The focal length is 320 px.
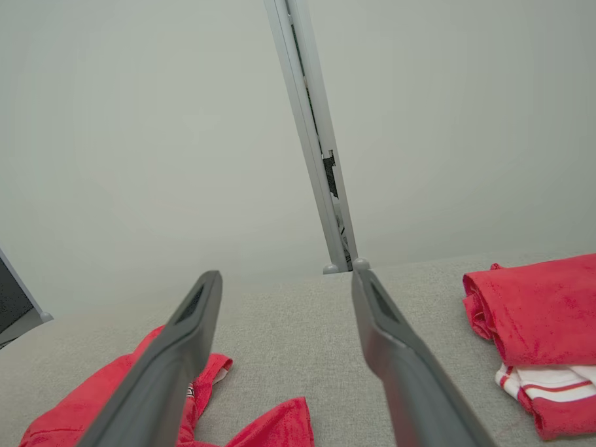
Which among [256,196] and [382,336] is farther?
[256,196]

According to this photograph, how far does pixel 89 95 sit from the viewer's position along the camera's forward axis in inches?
28.09

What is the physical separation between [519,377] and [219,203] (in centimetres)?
66.3

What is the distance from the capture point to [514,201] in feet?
2.20

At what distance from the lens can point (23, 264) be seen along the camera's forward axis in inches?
35.66

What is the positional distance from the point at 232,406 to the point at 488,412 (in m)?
0.20

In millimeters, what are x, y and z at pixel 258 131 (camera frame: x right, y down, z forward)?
(-86, -196, 705)

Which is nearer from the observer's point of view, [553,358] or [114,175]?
[553,358]

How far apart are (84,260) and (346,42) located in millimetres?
860

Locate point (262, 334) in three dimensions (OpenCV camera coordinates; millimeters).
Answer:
(-42, 131, 370)

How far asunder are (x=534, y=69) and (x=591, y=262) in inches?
17.75

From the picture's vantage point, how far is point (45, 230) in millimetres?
849

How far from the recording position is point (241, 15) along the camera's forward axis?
2.090 feet

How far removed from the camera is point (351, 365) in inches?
11.35

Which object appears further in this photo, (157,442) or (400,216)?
(400,216)

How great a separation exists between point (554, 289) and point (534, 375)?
3.23 inches

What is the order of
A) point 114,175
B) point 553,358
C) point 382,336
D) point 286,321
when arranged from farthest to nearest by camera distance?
point 114,175 > point 286,321 > point 553,358 > point 382,336

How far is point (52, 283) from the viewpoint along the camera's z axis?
3.013 feet

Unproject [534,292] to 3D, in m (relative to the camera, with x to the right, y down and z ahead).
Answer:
(0.197, 0.057, 0.270)

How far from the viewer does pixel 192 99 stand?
27.50 inches

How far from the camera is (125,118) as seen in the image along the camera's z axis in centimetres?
72.4

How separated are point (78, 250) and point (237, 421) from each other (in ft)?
2.73

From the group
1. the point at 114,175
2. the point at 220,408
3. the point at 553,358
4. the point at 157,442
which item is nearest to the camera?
the point at 157,442
